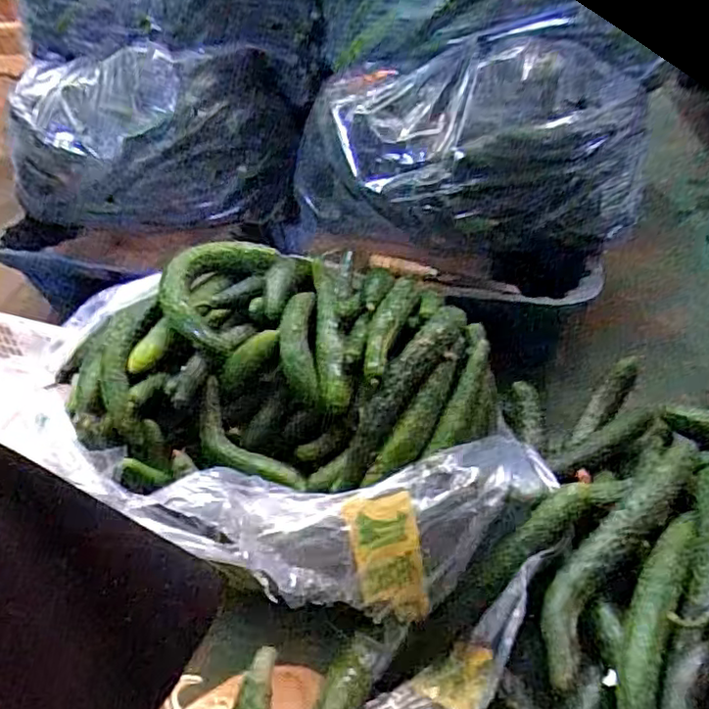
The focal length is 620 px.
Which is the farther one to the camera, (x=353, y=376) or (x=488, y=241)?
(x=488, y=241)

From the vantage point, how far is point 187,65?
2.769 feet

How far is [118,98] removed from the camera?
0.848m

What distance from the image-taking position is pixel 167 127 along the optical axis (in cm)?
85.5

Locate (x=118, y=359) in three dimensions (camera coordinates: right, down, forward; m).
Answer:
(-0.245, 0.006, 0.643)

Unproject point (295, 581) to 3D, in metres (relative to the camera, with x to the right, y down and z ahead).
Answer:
(-0.049, 0.188, 0.512)

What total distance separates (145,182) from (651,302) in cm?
80.2

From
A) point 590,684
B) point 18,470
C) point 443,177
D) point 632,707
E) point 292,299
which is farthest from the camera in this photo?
point 443,177

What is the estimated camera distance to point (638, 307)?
995 millimetres

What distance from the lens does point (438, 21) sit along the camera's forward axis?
31.83 inches

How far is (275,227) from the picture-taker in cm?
102.1

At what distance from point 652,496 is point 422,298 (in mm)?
293

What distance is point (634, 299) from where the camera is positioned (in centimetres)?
98.3

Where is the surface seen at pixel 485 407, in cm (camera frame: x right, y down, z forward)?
(13.3, 5.4, 62.7)

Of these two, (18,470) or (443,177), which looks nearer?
(18,470)

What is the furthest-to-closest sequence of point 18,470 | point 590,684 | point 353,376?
point 353,376
point 590,684
point 18,470

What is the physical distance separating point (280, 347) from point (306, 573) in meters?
0.231

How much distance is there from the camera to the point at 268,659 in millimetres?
512

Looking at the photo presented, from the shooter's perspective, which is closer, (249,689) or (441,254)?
(249,689)

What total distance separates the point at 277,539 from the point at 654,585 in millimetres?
305

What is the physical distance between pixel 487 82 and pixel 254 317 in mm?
402

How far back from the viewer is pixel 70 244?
1.079 meters

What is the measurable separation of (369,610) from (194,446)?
9.44 inches
